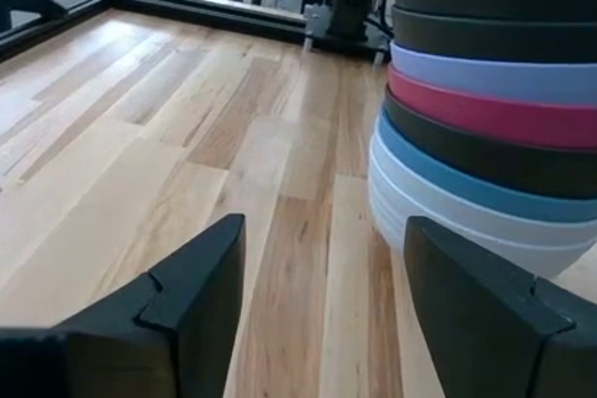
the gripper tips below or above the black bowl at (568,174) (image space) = Below.
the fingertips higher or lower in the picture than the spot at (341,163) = Lower.
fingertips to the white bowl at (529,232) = 16 cm.
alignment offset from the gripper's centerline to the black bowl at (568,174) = 12 cm right, 3 cm down.
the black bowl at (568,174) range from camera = 22 cm.
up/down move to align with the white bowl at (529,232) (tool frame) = 6 cm down.
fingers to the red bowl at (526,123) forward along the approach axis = 11 cm.
